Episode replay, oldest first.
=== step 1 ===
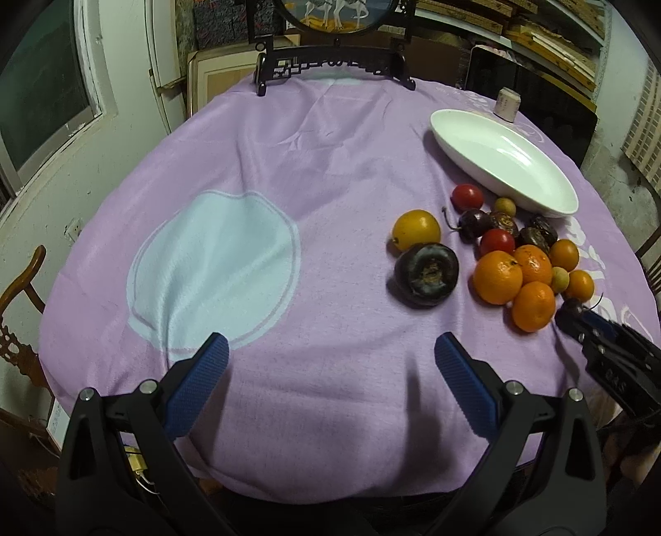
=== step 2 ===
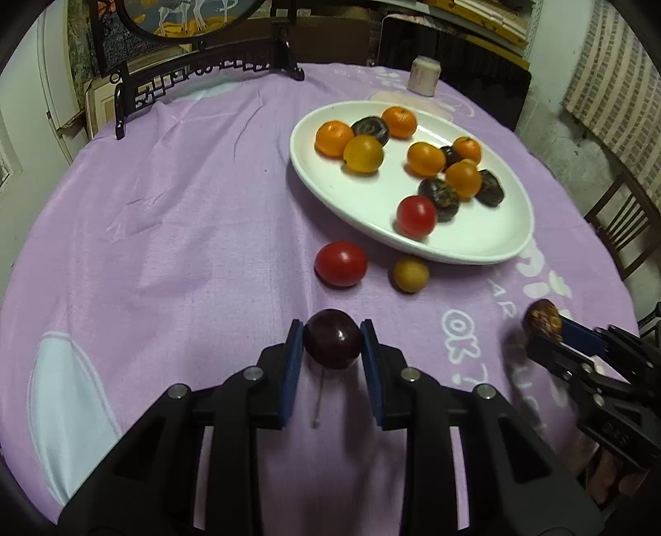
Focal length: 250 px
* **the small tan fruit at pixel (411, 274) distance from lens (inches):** 6.2
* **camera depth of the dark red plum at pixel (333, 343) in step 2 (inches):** 4.2
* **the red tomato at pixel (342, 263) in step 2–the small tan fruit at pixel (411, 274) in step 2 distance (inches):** 1.8
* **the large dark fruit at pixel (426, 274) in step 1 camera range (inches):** 6.1
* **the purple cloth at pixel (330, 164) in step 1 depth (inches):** 9.9
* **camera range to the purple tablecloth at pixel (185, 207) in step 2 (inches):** 7.5
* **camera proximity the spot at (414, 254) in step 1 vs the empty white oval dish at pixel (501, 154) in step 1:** spot at (414, 254) in step 1
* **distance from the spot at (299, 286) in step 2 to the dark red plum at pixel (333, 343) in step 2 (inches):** 2.5
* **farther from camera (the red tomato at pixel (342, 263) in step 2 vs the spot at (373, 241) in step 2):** spot at (373, 241) in step 2
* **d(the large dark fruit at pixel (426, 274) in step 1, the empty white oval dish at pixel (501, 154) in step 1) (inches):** 12.7
